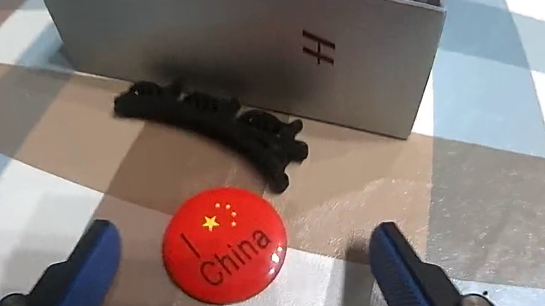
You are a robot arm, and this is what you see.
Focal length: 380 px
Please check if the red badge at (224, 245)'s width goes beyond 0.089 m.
no
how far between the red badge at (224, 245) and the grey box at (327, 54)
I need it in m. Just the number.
0.076
